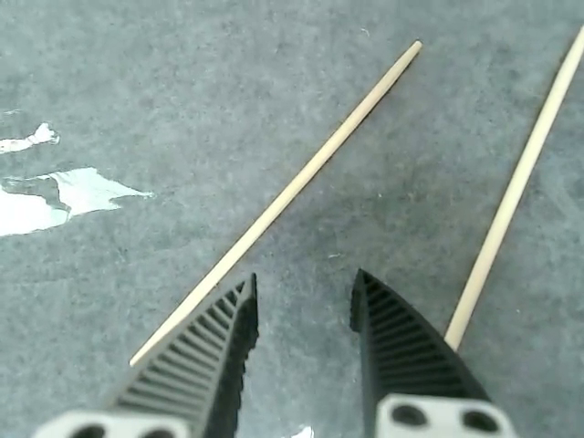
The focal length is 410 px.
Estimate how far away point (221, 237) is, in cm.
16.0
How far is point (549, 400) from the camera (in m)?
0.158
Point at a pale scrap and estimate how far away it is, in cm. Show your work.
Position in the image: (83, 192)
Endpoints: (91, 167), (100, 209)
Apparent size = sqrt((100 - 91)^2 + (209 - 167)^2) = 43 px
Actual size ≈ 1.7 cm
Depth = focal length * actual size / apparent size = 410 * 1.7 / 43 = 16.2 cm
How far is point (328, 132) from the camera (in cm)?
15.9
